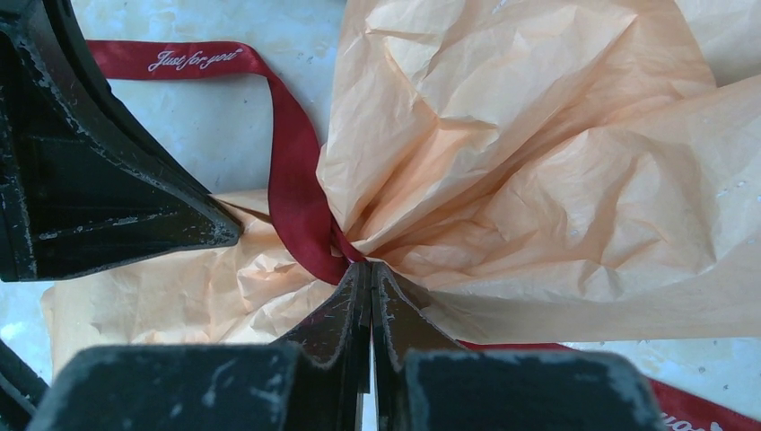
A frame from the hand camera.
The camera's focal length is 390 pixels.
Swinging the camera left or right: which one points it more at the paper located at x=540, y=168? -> right
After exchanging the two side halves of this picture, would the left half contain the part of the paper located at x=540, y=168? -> yes
